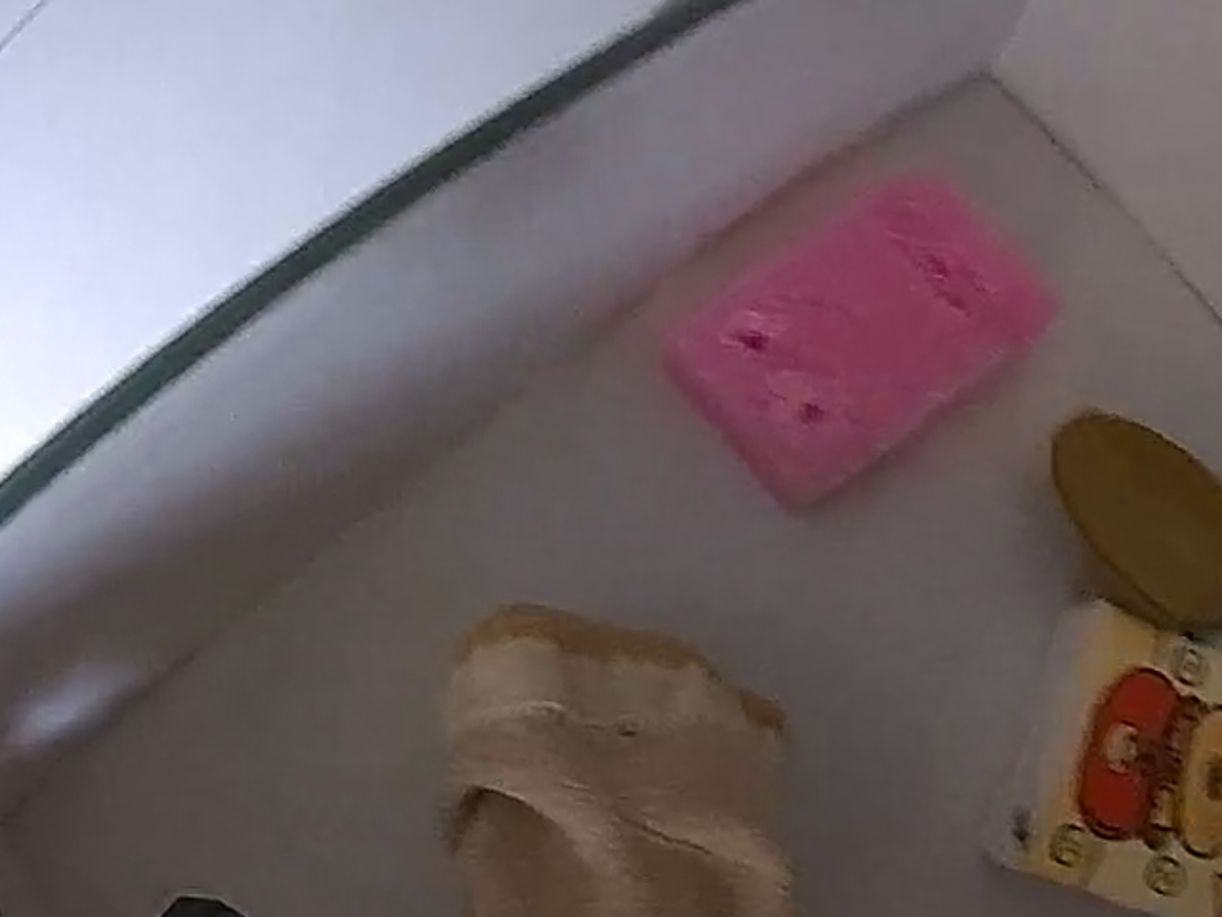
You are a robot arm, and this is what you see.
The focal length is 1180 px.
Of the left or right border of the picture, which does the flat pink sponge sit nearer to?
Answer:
right
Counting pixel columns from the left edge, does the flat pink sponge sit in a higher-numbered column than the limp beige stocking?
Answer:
yes
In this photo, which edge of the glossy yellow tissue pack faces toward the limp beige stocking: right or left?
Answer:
left
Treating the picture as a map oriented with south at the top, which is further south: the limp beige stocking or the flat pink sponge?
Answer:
the flat pink sponge
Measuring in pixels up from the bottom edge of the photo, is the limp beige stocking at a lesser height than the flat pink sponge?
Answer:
yes
